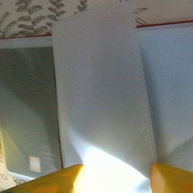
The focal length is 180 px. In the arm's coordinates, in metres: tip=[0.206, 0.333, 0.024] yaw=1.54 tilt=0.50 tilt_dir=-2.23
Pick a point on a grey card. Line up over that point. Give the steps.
Grey card: at (22, 110)
Where the gripper would land: (121, 170)
Gap right in the picture: about -0.065 m
Gap up in the picture: about 0.030 m
Picture right, in the arm's axes = (cos(yaw), sin(yaw)) = (cos(1.54), sin(1.54)) = (0.031, 1.000)
Picture up, in the arm's axes = (-sin(yaw), cos(yaw)) = (-1.000, 0.031)
Move = gap right * picture right + gap up * picture up = -0.065 * (0.031, 1.000) + 0.030 * (-1.000, 0.031) = (-0.032, -0.064) m
Target = tip + move = (0.206, 0.333) + (-0.032, -0.064) = (0.174, 0.269) m
Distance to move = sqrt((-0.032)^2 + (-0.064)^2) = 0.072 m
Lined up to begin with (within 0.02 m)? 0.072 >= 0.02, so no
